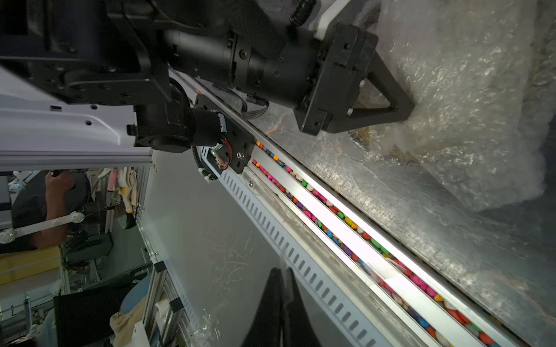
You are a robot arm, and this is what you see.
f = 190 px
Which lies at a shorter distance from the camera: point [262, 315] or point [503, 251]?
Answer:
point [262, 315]
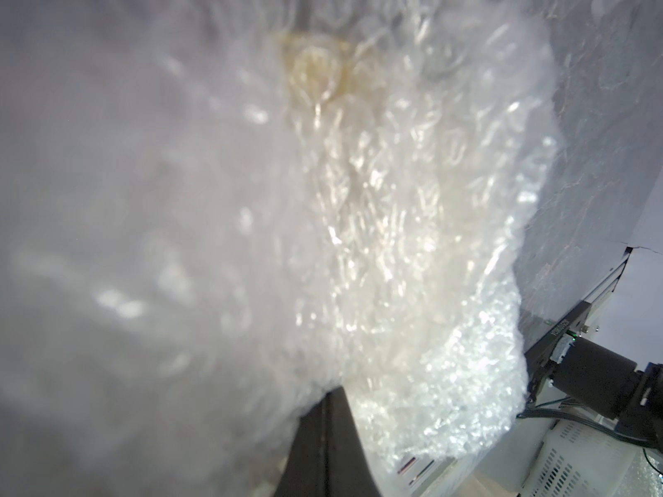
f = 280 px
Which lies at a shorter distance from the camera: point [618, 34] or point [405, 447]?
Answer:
point [405, 447]
